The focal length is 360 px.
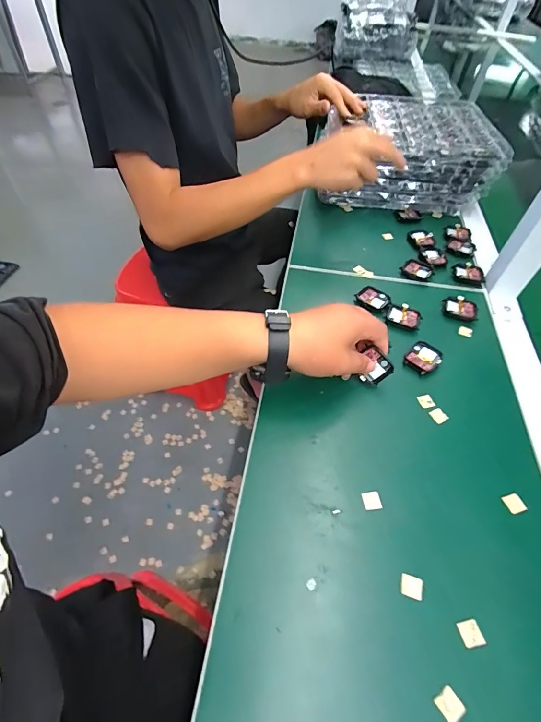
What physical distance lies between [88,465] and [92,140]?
89.1 centimetres

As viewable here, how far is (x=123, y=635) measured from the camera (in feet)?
1.321

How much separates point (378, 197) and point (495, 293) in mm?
274

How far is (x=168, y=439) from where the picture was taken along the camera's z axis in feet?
3.745

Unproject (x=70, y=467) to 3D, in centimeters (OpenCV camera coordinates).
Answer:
(-59.3, 31.7, 106.8)

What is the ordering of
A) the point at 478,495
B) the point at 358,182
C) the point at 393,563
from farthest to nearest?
the point at 358,182, the point at 478,495, the point at 393,563

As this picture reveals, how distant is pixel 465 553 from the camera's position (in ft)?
1.052

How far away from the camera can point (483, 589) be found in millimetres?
303

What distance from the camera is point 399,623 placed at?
286mm

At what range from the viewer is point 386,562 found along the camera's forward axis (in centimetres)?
31.0

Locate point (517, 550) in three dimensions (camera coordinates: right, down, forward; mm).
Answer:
(221, 169, 322)

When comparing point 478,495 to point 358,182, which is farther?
point 358,182

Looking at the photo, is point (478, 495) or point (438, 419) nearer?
point (478, 495)

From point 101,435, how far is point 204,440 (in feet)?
1.071

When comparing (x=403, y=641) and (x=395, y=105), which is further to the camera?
(x=395, y=105)

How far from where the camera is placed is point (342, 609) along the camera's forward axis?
0.290 metres

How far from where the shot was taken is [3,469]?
1.065 metres

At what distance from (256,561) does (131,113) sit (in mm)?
573

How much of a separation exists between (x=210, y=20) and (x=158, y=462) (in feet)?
3.385

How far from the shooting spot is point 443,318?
50.1 cm

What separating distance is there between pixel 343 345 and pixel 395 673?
263 millimetres

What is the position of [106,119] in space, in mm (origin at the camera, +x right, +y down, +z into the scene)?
(-226, -334, 497)

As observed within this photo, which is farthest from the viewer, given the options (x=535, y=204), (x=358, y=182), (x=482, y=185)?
(x=482, y=185)
